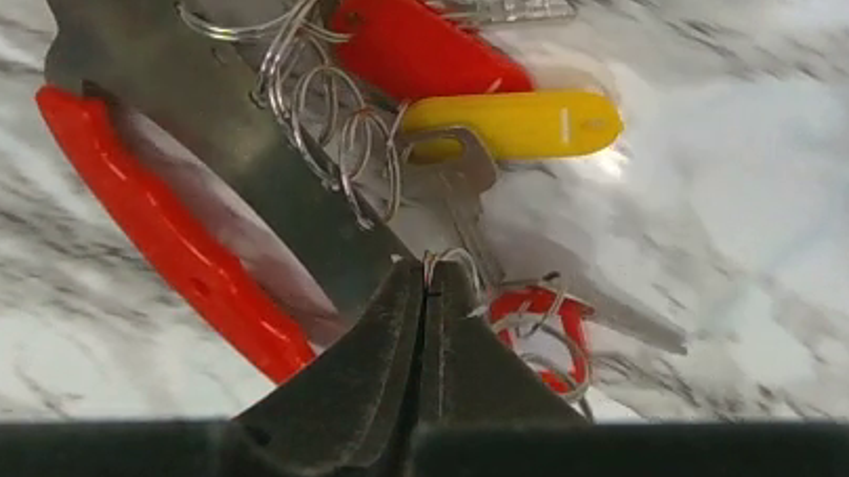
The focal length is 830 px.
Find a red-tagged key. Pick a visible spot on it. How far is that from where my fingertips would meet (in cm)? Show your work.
Where the fingertips would meet: pixel (430, 277), depth ≈ 14.9 cm
Red-tagged key: pixel (404, 49), depth ≈ 17.1 cm
Forward = object depth - fingertip depth = 17.1 - 14.9 = 2.2 cm
Right of the fingertips ≈ -0.6 cm
Down from the fingertips ≈ -4.4 cm
Straight-line distance = sqrt(forward^2 + right^2 + down^2) = sqrt(2.2^2 + (-0.6)^2 + (-4.4)^2) = 5.0 cm
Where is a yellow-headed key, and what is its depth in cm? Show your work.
Position in the image: (545, 122)
Edges: (402, 125), (620, 125)
Apparent size = 620 - 402 = 218 px
Real size ≈ 4.7 cm
Distance from the camera = focal length * real size / apparent size = 830 * 4.7 / 218 = 17.9 cm
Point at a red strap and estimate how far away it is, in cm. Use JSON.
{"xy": [194, 263], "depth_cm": 19.4}
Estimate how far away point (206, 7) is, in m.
0.161
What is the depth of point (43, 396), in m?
0.252
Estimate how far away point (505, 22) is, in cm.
17.7
